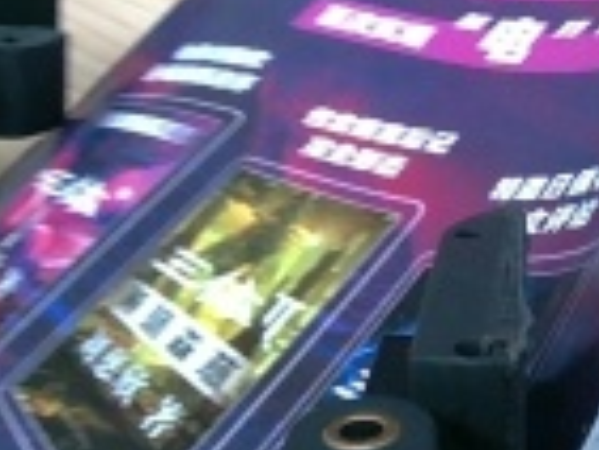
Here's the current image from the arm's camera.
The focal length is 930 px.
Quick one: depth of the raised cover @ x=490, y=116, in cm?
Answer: Roughly 15.9 cm.
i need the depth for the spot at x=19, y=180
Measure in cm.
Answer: 21.5 cm, roughly.
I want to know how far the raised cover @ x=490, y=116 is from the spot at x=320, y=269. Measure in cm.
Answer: My estimate is 4.0 cm.
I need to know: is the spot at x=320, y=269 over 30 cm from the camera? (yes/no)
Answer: No
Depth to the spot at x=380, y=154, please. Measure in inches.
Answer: Somewhere near 6.5 in.
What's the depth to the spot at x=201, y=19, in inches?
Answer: 8.6 in or so.
